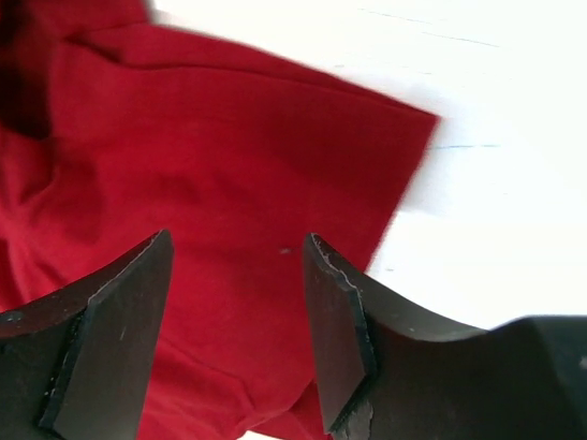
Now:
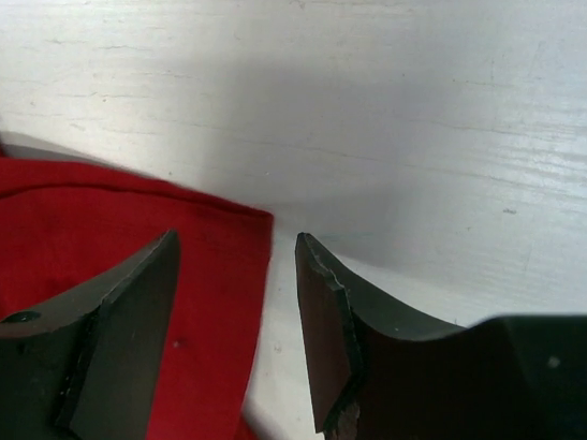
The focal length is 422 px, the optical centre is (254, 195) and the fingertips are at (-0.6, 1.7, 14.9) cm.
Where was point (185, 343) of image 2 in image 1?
[296, 250]
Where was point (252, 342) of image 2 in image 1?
[370, 253]
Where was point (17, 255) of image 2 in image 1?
[134, 141]
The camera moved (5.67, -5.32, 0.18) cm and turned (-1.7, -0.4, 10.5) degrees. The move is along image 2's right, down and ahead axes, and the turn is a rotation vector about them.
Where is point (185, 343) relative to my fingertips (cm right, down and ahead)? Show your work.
Match in image 1: (296, 250)
Lens distortion: small
With the camera's turn undone = (296, 250) rotated by (1.7, 0.4, -10.5) degrees = (307, 229)
Shift in x = 307 − 185 = 122 px
Pixels from centre = 307 − 254 = 53 px
Depth = (focal length × move right − pixels from centre × move ahead) ÷ shift = (422 × 5.67 − 53 × 0.18) ÷ 122 = (2392.74 − 9.54) ÷ 122 = 2383.2 ÷ 122 = 19.5 cm
Right of the camera = (x − centre x) × depth ÷ focal length = (185 − 254) × 19.5 ÷ 422 = -3.2 cm
Down from the camera = (y − centre y) × depth ÷ focal length = (343 − 195) × 19.5 ÷ 422 = 6.8 cm
From the fingertips = (right, down, depth) − fingertips = (-3.2, 6.8, 19.5) − (-0.6, 1.7, 14.9) = (-2.6, 5.1, 4.6) cm
Would the fingertips close on that exact spot? no
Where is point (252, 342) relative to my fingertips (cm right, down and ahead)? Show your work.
Match in image 1: (370, 253)
Lens distortion: small
With the camera's turn undone = (370, 253) rotated by (1.7, 0.4, -10.5) degrees = (380, 218)
Shift in x = 380 − 252 = 128 px
Pixels from centre = 380 − 254 = 126 px
Depth = (focal length × move right − pixels from centre × move ahead) ÷ shift = (422 × 5.67 − 126 × 0.18) ÷ 128 = (2392.74 − 22.68) ÷ 128 = 2370.06 ÷ 128 = 18.5 cm
Right of the camera = (x − centre x) × depth ÷ focal length = (252 − 254) × 18.5 ÷ 422 = -0.1 cm
Down from the camera = (y − centre y) × depth ÷ focal length = (342 − 195) × 18.5 ÷ 422 = 6.4 cm
From the fingertips = (right, down, depth) − fingertips = (-0.1, 6.4, 18.5) − (-0.6, 1.7, 14.9) = (0.5, 4.7, 3.6) cm
Would the fingertips close on that exact spot? no
